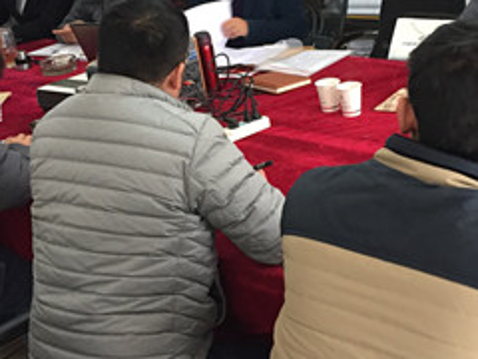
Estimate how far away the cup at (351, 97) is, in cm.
224.9
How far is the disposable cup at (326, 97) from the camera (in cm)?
242.7
